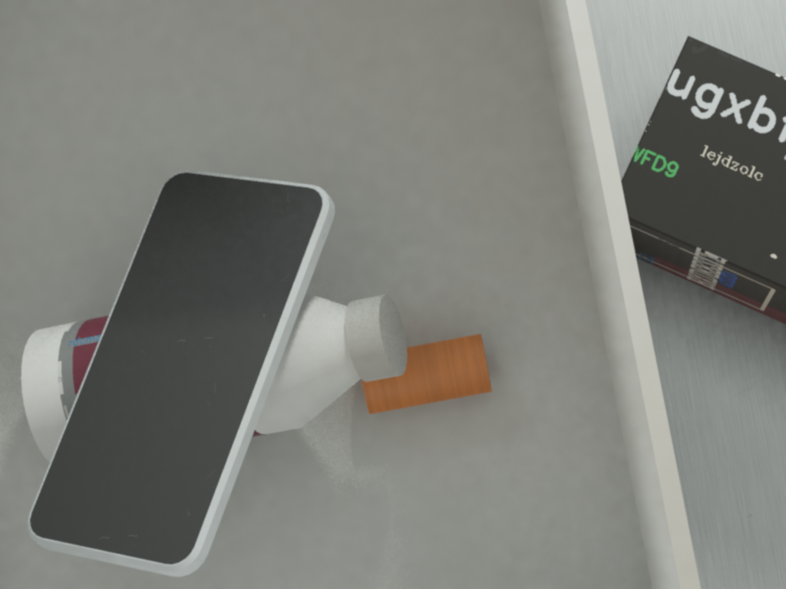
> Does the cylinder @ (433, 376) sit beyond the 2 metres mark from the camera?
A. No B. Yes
A. No
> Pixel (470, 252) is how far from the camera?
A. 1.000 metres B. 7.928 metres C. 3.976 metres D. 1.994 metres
A. 1.000 metres
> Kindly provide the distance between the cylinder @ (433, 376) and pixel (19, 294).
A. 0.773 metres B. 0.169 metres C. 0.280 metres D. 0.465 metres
B. 0.169 metres
